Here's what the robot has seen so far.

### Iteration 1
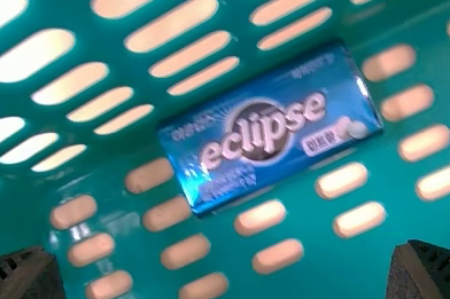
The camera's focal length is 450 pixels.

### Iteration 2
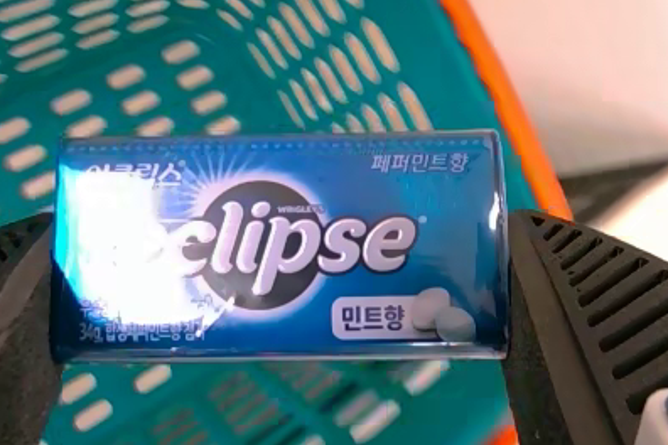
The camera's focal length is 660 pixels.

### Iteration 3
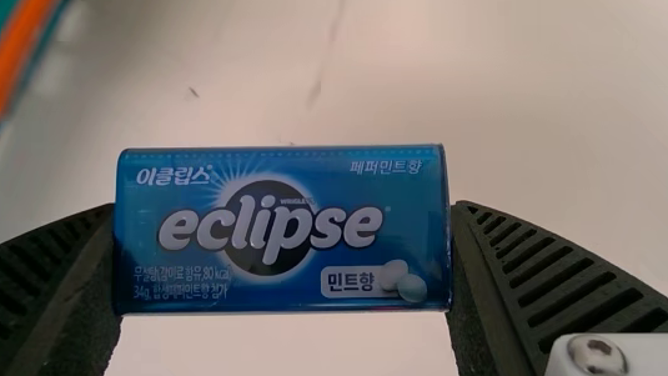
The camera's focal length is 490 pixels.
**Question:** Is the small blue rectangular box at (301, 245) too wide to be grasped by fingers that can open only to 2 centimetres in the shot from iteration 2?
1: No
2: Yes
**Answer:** 2: Yes

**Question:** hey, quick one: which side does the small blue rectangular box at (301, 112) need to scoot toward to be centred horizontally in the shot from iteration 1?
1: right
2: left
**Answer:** 2: left

